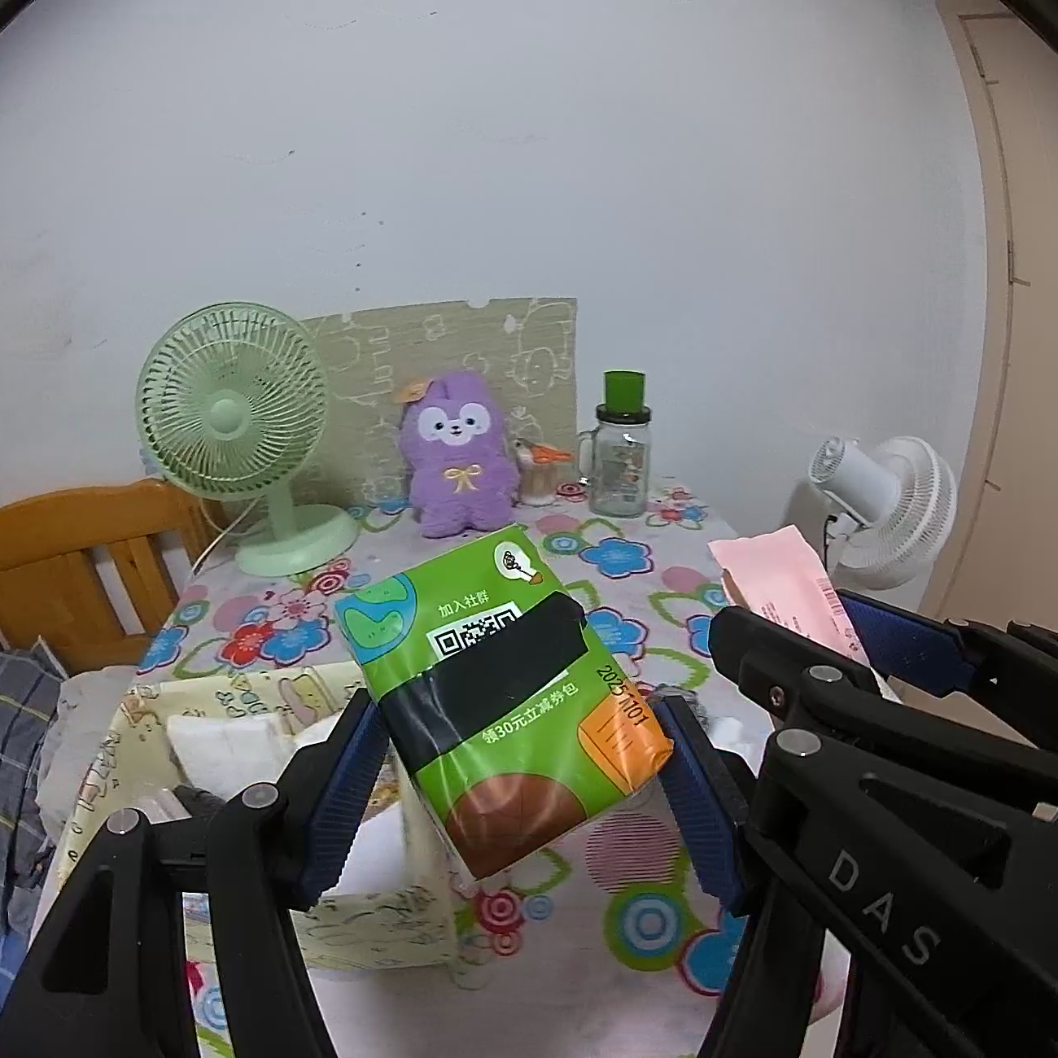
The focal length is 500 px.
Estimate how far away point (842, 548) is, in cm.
75.2
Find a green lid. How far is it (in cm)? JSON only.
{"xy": [626, 387], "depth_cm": 57.4}
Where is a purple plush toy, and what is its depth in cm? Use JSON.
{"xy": [450, 435], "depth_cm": 60.2}
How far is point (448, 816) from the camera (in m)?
0.091
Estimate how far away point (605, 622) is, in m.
0.459
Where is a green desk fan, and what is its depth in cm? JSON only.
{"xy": [233, 383], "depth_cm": 40.6}
